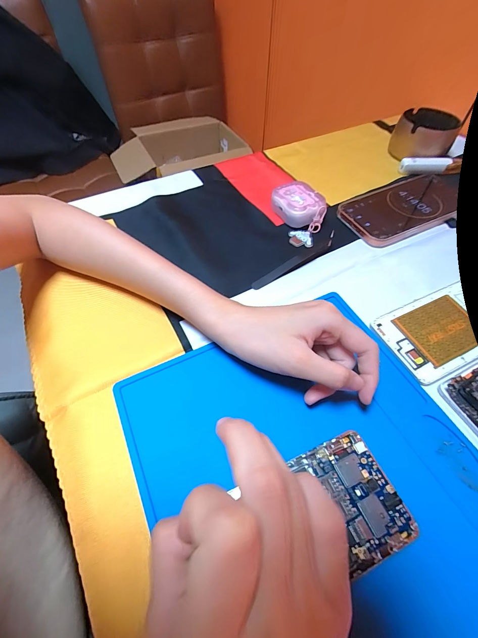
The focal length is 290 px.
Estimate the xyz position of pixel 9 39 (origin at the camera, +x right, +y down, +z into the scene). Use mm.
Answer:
(-641, -779, 801)

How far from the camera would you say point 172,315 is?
27.6cm

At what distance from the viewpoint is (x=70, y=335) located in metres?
0.276

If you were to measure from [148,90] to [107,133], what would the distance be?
238 millimetres

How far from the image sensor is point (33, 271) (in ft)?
1.001

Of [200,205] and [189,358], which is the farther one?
[200,205]

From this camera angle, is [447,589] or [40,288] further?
[40,288]

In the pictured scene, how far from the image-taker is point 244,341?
0.692 feet

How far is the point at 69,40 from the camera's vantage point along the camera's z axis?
0.936 m

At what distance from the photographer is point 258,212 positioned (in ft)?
1.233

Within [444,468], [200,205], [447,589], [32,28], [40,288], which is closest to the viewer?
[447,589]

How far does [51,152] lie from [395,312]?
1282 millimetres

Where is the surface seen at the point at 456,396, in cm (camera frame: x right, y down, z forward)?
(17.3, 6.1, 22.8)

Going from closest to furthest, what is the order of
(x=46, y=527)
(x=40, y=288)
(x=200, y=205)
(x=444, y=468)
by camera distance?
1. (x=444, y=468)
2. (x=46, y=527)
3. (x=40, y=288)
4. (x=200, y=205)

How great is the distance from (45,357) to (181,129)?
93.3 cm

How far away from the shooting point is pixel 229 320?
21.9 cm

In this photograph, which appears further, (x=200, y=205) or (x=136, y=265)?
(x=200, y=205)

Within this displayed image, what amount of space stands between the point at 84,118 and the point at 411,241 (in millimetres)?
1189

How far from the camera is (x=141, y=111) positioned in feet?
3.325

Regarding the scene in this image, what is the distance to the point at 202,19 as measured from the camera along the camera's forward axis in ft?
2.955

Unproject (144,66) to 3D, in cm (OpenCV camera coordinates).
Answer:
(-29.8, -79.7, 90.8)

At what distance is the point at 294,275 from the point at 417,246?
6.15 inches

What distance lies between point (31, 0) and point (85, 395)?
120.9 cm
